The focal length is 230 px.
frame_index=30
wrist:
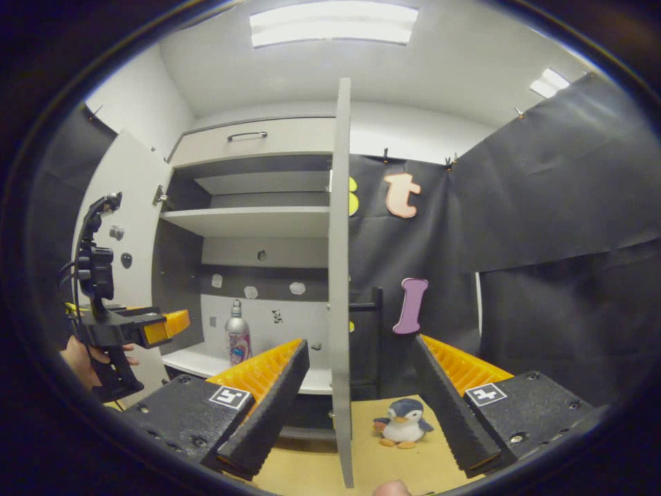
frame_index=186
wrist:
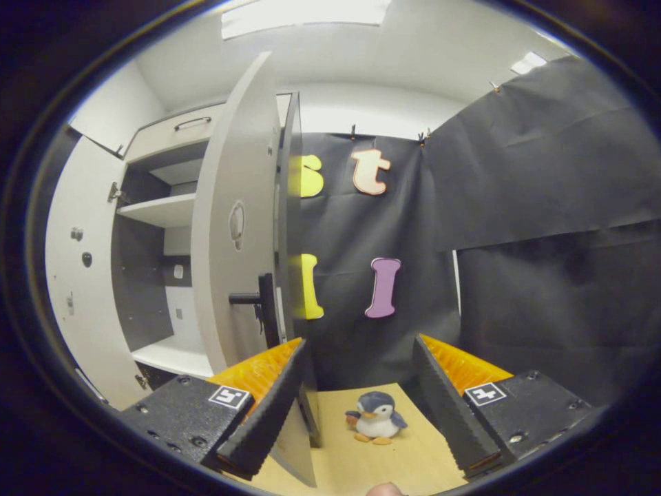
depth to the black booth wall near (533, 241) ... 45.1 centimetres
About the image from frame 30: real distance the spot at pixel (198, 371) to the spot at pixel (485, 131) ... 270.5 centimetres
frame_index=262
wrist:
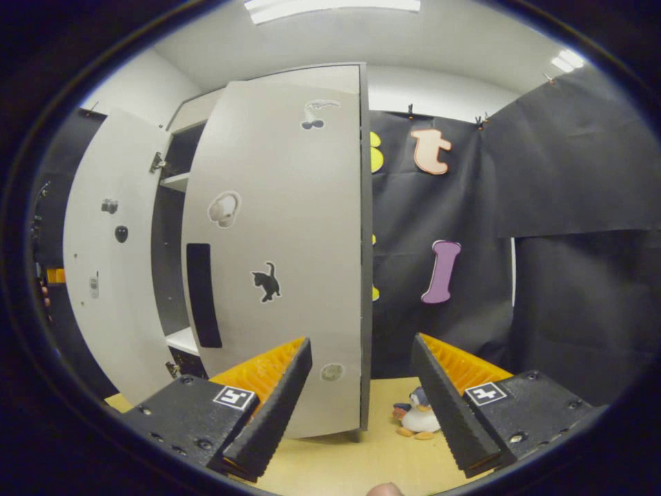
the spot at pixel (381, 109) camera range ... 91.9 centimetres
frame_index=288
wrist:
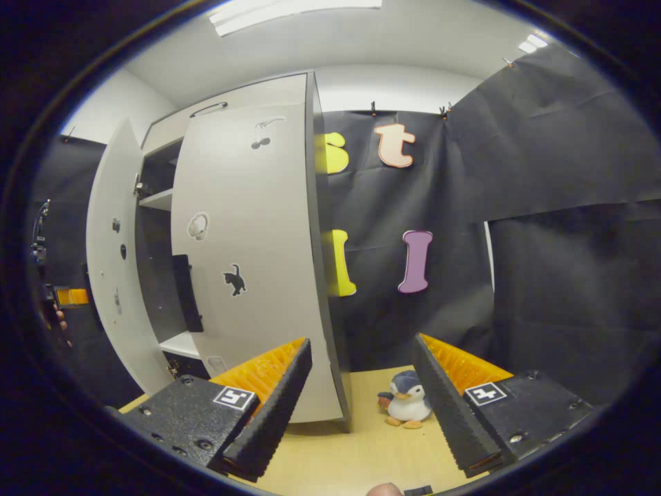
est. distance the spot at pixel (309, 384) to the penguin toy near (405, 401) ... 29.4 centimetres
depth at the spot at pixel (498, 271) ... 69.5 centimetres
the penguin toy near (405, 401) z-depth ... 44.6 centimetres
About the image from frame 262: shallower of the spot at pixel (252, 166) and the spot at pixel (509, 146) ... the spot at pixel (252, 166)
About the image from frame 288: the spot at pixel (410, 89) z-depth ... 92.2 centimetres
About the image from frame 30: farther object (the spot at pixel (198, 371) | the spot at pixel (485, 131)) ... the spot at pixel (485, 131)
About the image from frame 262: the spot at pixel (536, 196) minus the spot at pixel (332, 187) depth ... 15.9 centimetres
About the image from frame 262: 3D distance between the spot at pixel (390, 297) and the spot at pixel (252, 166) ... 72.9 centimetres
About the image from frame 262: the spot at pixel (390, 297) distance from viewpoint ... 83.3 centimetres
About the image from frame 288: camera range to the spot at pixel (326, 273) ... 40.3 centimetres
